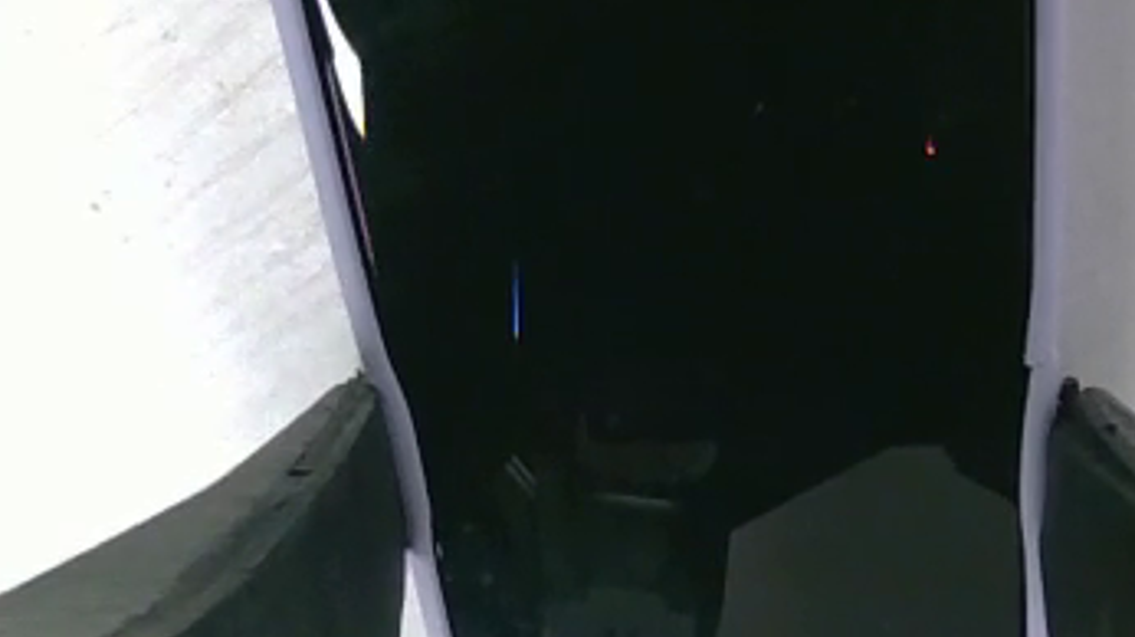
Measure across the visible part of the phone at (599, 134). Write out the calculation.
Real size: about 7.4 cm
Edge pixels: (306, 134), (1041, 134)
Size in the image = 1041 - 306 = 735 px
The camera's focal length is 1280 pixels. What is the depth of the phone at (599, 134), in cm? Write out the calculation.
Depth = focal length * real size / size in the image = 1280 * 7.4 / 735 = 12.9 cm
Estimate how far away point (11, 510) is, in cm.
15.7
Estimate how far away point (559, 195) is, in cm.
12.9
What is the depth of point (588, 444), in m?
0.140
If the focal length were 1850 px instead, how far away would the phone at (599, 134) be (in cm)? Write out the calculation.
Depth = focal length * real size / size in the image = 1850 * 7.4 / 735 = 18.6 cm
